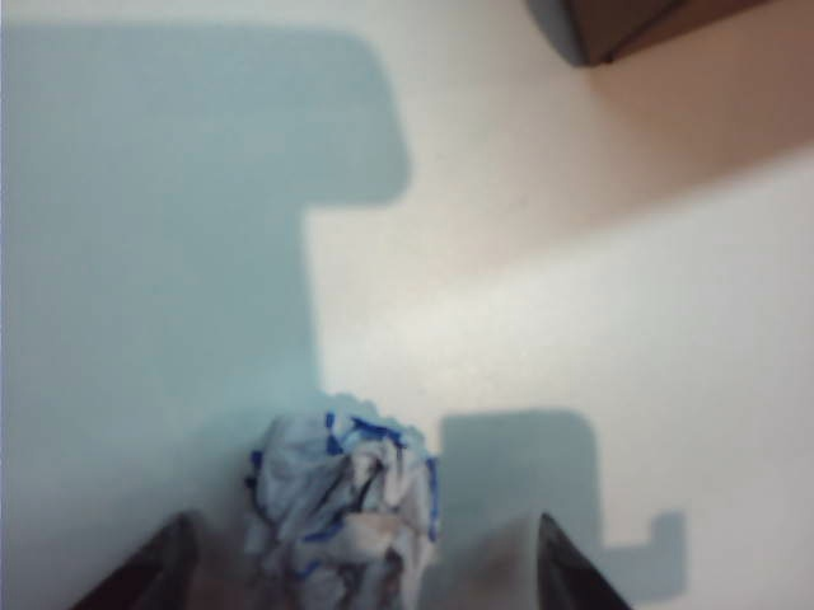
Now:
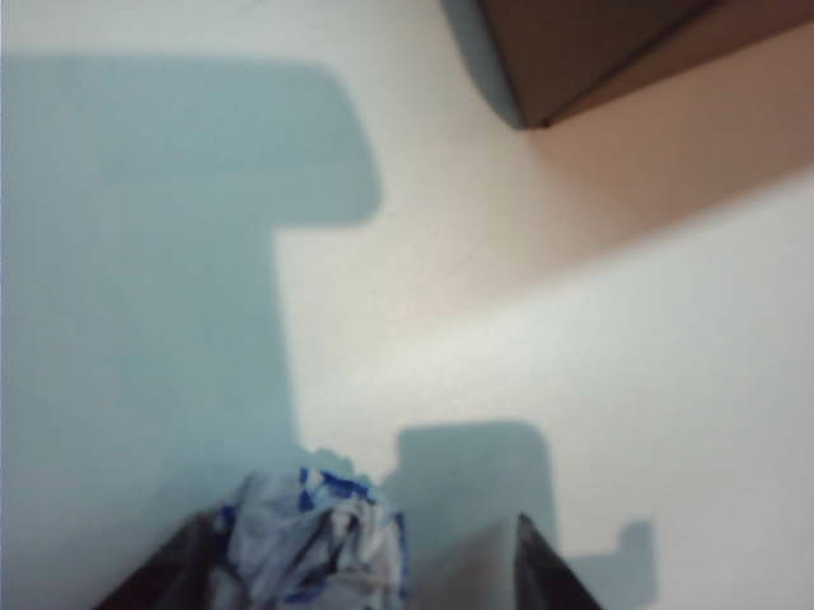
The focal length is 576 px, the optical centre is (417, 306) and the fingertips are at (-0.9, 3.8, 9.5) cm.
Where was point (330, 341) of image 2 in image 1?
[359, 298]
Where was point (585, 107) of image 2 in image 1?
[648, 43]
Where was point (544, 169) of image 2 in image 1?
[603, 110]
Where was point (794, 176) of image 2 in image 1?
out of view
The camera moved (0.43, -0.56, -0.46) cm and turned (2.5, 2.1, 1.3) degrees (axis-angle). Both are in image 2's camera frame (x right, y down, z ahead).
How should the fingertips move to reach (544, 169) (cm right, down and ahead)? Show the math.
In image 1: (603, 110)
Lens distortion: small
Corrected for the turn = (603, 110) rotated by (-2.5, -2.1, -1.3) degrees = (573, 136)
Disparity in y = 136 - 169 = -33 px
Pixels from centre = 136 - 306 = -170 px
Depth = (focal length * move down - pixels from centre * move ahead) / disparity = (576 * (-0.56) - (-170) * (-0.46)) / (-33) = (-322.56 - 78.2) / (-33) = -400.76 / (-33) = 12.1 cm
Right of the camera = (x - centre x) * depth / focal length = (544 - 417) * 12.1 / 576 = 2.7 cm
Down from the camera = (y - centre y) * depth / focal length = (169 - 306) * 12.1 / 576 = -2.9 cm
From the fingertips = (right, down, depth) - fingertips = (2.7, -2.9, 12.1) - (-0.9, 3.8, 9.5) = (3.6, -6.7, 2.6) cm
Would closing now pinch that exact spot? no
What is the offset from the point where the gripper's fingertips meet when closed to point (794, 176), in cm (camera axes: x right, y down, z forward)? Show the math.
In image 1: out of view, so can't triangulate
Depth by eye ≈ 12.0 cm
Right of the camera = (x - centre x) * depth / focal length = (794 - 417) * 12.0 / 576 = 7.9 cm
Down from the camera = (y - centre y) * depth / focal length = (176 - 306) * 12.0 / 576 = -2.7 cm
From the fingertips = (right, down, depth) - fingertips = (7.9, -2.7, 12.0) - (-0.9, 3.8, 9.5) = (8.8, -6.5, 2.5) cm
Would closing now pinch that exact spot? no
